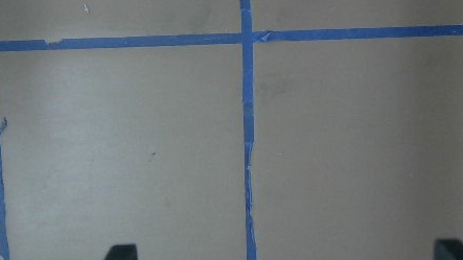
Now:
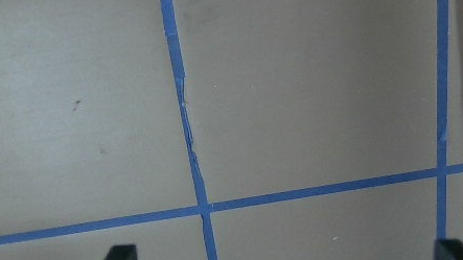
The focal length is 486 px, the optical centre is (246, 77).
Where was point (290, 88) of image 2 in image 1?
[347, 164]
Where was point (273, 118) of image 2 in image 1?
[329, 191]
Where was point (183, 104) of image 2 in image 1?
[248, 168]
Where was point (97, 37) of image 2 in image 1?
[182, 96]
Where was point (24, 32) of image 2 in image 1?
[120, 85]
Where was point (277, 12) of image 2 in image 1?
[343, 92]
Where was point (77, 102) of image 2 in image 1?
[153, 154]
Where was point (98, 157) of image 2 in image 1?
[161, 210]
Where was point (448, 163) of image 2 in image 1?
out of view
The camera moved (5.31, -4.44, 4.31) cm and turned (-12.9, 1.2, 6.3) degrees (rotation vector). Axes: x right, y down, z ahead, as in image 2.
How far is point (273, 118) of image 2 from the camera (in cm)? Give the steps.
In image 1: (329, 191)
Lens distortion: small
With the camera's turn undone = (329, 191) rotated by (12.9, -1.2, -6.3) degrees = (322, 71)
Disparity in x = 322 - 273 = 49 px
Pixels from centre = 322 - 246 = 76 px
Depth = (focal length · move right - pixels from centre · move ahead) / disparity = (486 · 5.31 - 76 · 4.31) / 49 = (2580.66 - 327.56) / 49 = 2253.1 / 49 = 46.0 cm
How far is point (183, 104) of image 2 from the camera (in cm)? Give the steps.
In image 1: (248, 168)
Lens distortion: small
With the camera's turn undone = (248, 168) rotated by (12.9, -1.2, -6.3) degrees = (242, 58)
Disparity in x = 242 - 183 = 59 px
Pixels from centre = 242 - 246 = -4 px
Depth = (focal length · move right - pixels from centre · move ahead) / disparity = (486 · 5.31 - (-4) · 4.31) / 59 = (2580.66 - (-17.24)) / 59 = 2597.9 / 59 = 44.0 cm
